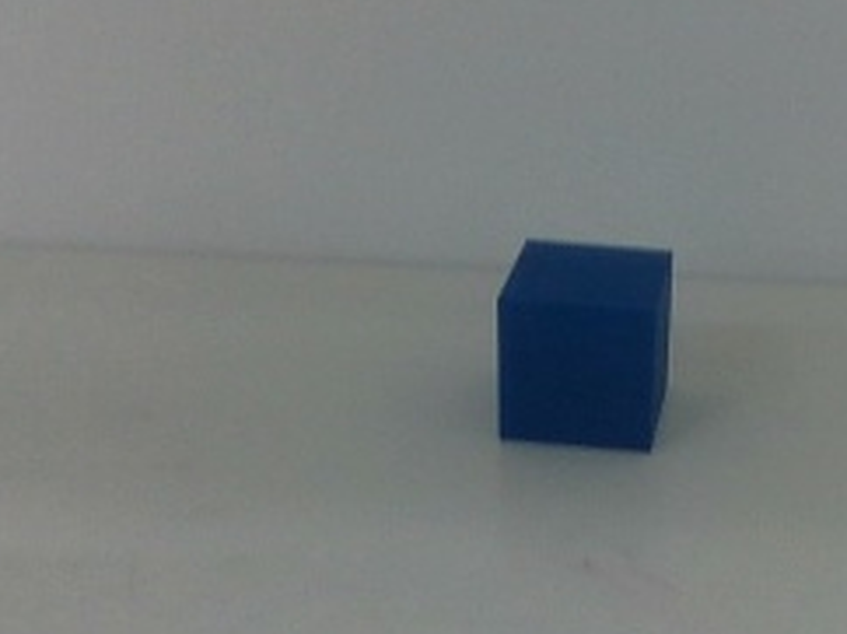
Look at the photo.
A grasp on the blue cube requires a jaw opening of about 5.2 centimeters.
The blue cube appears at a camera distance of 48.8 centimeters.
